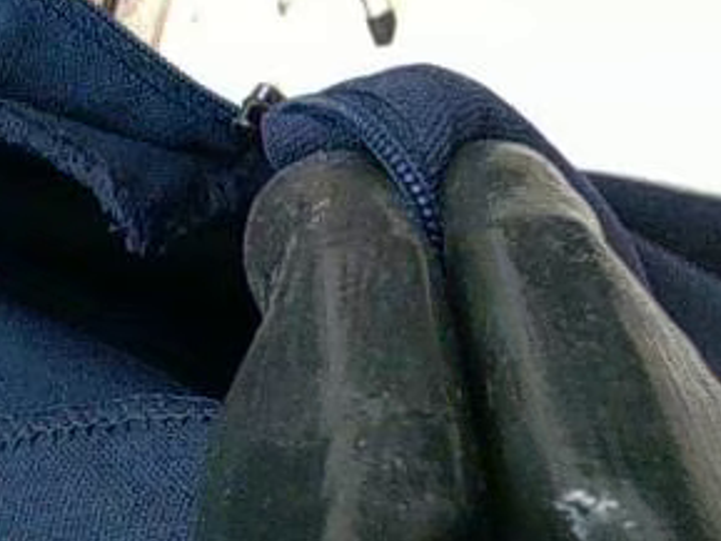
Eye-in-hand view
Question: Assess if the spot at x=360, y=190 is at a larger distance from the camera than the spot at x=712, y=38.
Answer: Nope

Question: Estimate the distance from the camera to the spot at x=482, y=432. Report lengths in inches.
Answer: Relative to the camera, the spot at x=482, y=432 sits at a depth of 2.4 in.

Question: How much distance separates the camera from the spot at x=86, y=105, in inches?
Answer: The spot at x=86, y=105 sits 4.1 in from the camera.

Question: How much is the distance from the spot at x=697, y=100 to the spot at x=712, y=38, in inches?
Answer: From the spot at x=697, y=100 to the spot at x=712, y=38 it is 2.1 in.

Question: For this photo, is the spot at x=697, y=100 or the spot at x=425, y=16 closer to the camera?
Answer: Between the spot at x=697, y=100 and the spot at x=425, y=16, the lens is nearest to the spot at x=697, y=100.

